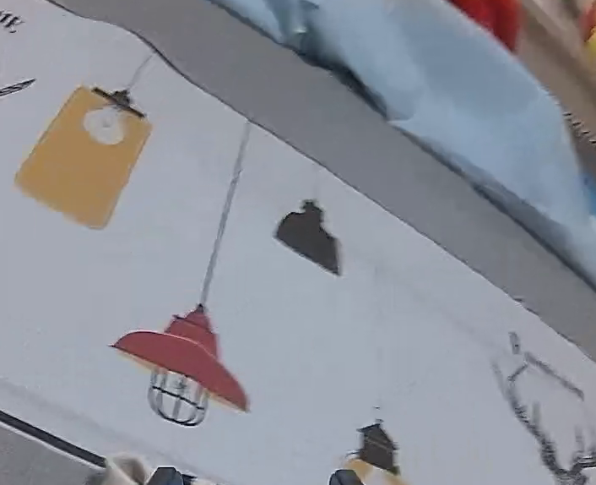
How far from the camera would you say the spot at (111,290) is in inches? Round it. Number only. 13
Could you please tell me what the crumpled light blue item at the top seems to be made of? Fabric or thin, flexible sheeting
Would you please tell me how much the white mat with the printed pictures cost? Sorry, the photo can't tell us its price.
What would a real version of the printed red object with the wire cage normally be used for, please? Lighting a room
